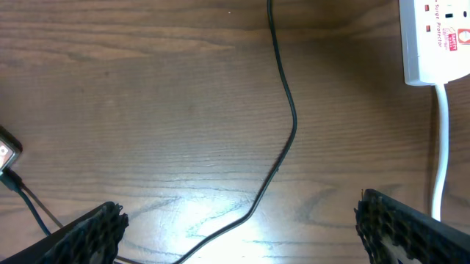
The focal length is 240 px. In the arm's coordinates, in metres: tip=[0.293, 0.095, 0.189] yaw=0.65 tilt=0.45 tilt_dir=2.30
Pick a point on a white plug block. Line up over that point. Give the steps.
White plug block: pixel (435, 19)
Spot straight below the gripper: (239, 161)
Gap right in the picture ~ 0.210 m
Gap up in the picture ~ 0.159 m
Picture right, in the arm's axes = (cos(yaw), sin(yaw)) = (cos(0.65), sin(0.65)) = (0.796, 0.605)
Picture up, in the arm's axes = (-sin(yaw), cos(yaw)) = (-0.605, 0.796)
Move = gap right * picture right + gap up * picture up = 0.210 * (0.796, 0.605) + 0.159 * (-0.605, 0.796) = (0.071, 0.254) m
New position = tip + move = (0.293, 0.095) + (0.071, 0.254) = (0.364, 0.349) m
Distance to move = sqrt(0.071**2 + 0.254**2) = 0.264 m
Lined up before the move (within 0.02 m)? 0.264 >= 0.02, so no
